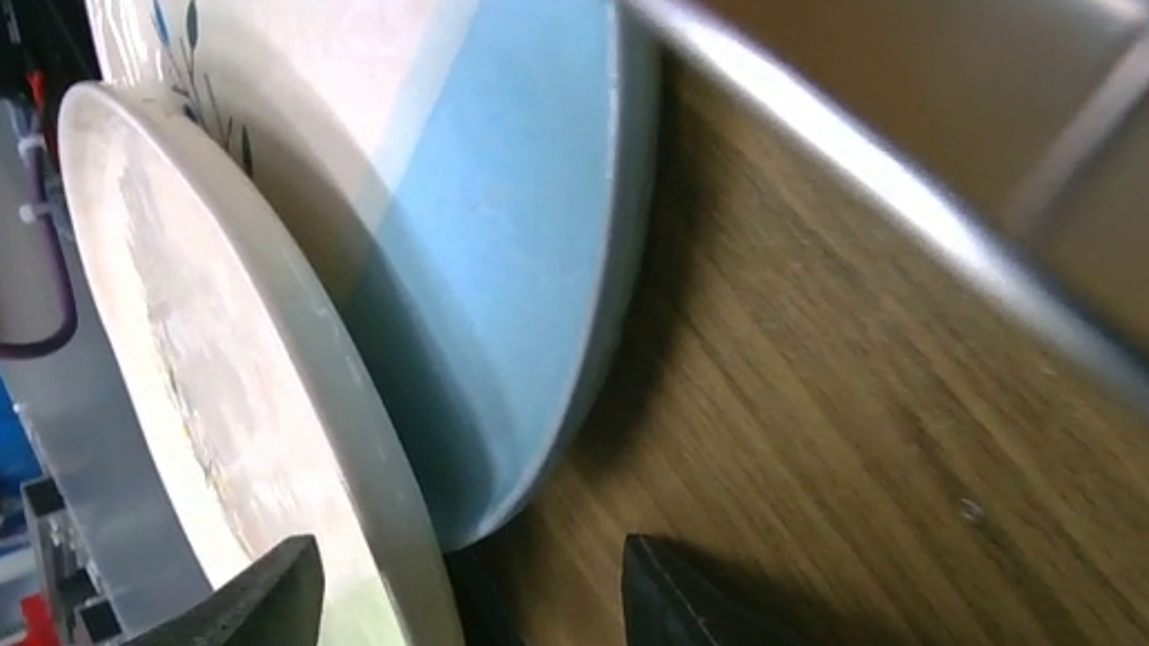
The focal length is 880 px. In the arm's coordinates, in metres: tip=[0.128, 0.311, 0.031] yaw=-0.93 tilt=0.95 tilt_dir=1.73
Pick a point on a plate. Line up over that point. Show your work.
Plate: at (272, 446)
Where the gripper would land: (573, 509)
Gap right in the image ≈ -0.093 m
Gap up in the image ≈ -0.019 m (as if seen from straight overhead; perspective puts the point's pixel above the landing spot)
Image right, in the arm's axes = (cos(yaw), sin(yaw)) = (cos(-0.93), sin(-0.93)) = (0.598, -0.802)
Image up, in the arm's axes = (-sin(yaw), cos(yaw)) = (0.802, 0.598)
Move = gap right × image right + gap up × image up = -0.093 × (0.598, -0.802) + (-0.019) × (0.802, 0.598) = (-0.071, 0.063) m
Target = tip + move = (0.128, 0.311) + (-0.071, 0.063) = (0.057, 0.374) m
Length of the move = √((-0.071)² + 0.063²) = 0.095 m
Already lined up (within 0.02 m)? 0.095 ≥ 0.02, so no
